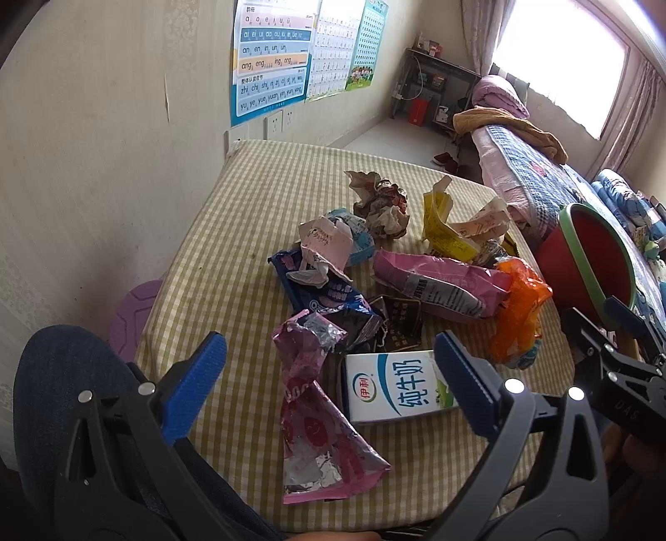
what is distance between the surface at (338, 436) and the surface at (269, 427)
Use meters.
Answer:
0.056
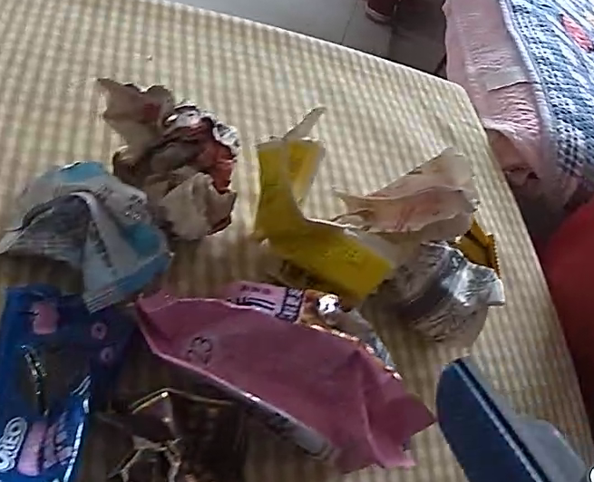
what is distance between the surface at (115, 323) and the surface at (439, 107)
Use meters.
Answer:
0.378
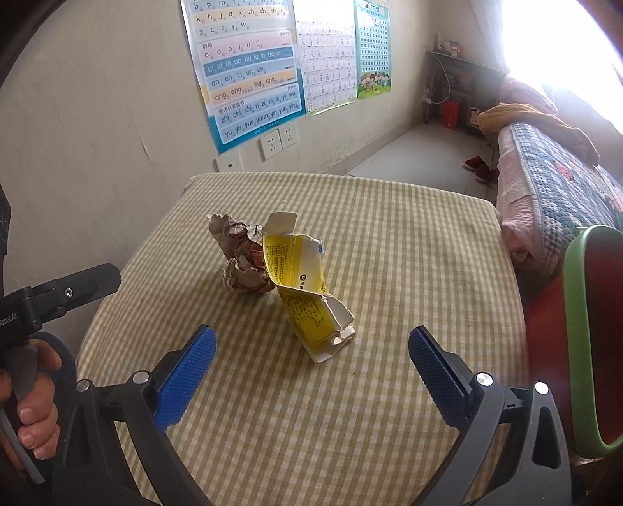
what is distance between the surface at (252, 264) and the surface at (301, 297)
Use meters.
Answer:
0.059
